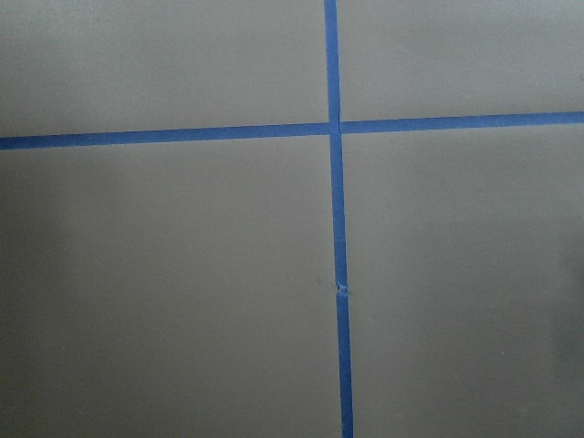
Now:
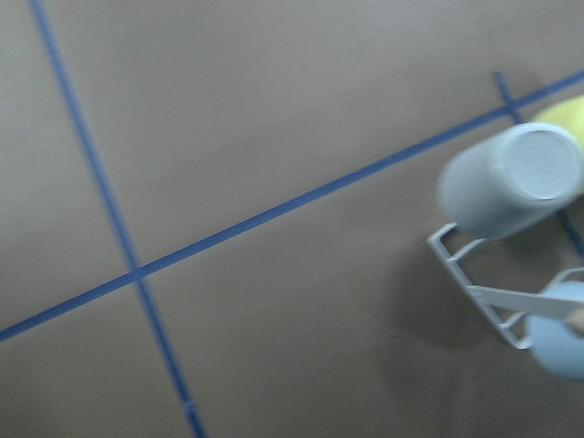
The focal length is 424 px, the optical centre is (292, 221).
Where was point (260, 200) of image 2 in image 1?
[505, 99]
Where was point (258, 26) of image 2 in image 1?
out of view
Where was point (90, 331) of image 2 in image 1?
[264, 170]
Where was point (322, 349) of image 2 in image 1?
[504, 287]
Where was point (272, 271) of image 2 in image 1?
[486, 183]
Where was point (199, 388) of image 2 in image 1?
[359, 275]
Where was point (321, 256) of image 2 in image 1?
[545, 189]
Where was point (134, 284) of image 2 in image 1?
[331, 137]
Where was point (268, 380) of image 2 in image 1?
[435, 296]
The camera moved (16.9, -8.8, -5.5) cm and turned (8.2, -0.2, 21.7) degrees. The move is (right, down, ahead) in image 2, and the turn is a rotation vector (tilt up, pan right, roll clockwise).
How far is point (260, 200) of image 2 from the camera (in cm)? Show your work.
Match in image 1: (505, 99)
Lens distortion: small
With the camera's turn undone = (505, 99) rotated by (-8.2, 0.2, -21.7) degrees = (451, 94)
Parallax in x = 451 - 260 = 191 px
Pixels from centre = 451 - 292 = 159 px
Depth = (focal length * move right - pixels from centre * move ahead) / parallax = (424 * 16.9 - 159 * (-5.5)) / 191 = (7165.6 - (-874.5)) / 191 = 8040.1 / 191 = 42.1 cm
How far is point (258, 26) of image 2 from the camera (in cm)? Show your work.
Match in image 1: out of view, so can't triangulate
Depth ≈ 43.6 cm
